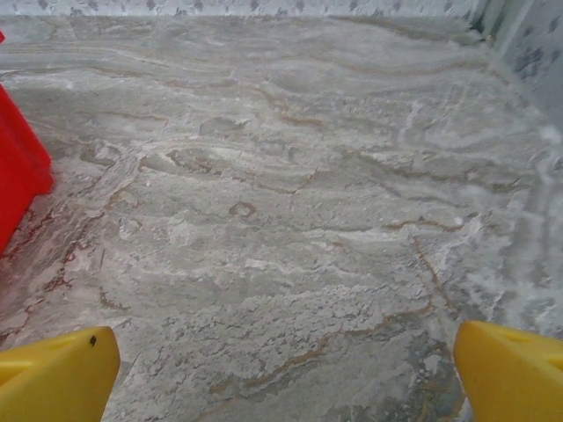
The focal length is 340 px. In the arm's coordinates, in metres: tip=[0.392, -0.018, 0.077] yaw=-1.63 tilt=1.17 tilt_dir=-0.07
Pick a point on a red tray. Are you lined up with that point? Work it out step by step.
Red tray: at (26, 178)
Going straight down, the gripper lands at: (282, 396)
Offset right in the image ≈ -0.141 m
Offset up in the image ≈ 0.105 m
Image right, in the arm's axes = (cos(yaw), sin(yaw)) = (cos(-1.63), sin(-1.63)) = (-0.059, -0.998)
Image up, in the arm's axes = (-sin(yaw), cos(yaw)) = (0.998, -0.059)
Move = offset right * image right + offset up * image up = -0.141 * (-0.059, -0.998) + 0.105 * (0.998, -0.059) = (0.113, 0.135) m
New position = tip + move = (0.392, -0.018) + (0.113, 0.135) = (0.505, 0.117) m
Distance to move = sqrt(0.113^2 + 0.135^2) = 0.176 m
Lined up (within 0.02 m)? 0.176 >= 0.02, so no
